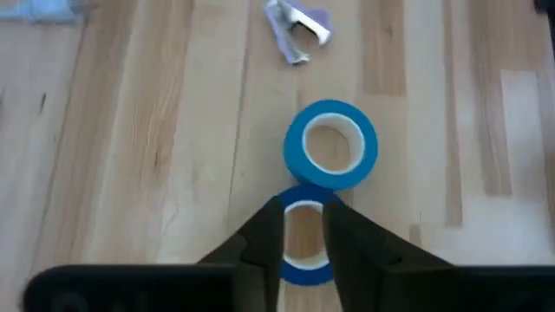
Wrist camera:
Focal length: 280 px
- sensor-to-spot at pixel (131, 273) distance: 3.5 centimetres
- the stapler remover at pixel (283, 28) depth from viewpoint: 21.6 centimetres
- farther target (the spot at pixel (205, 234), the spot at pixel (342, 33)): the spot at pixel (342, 33)
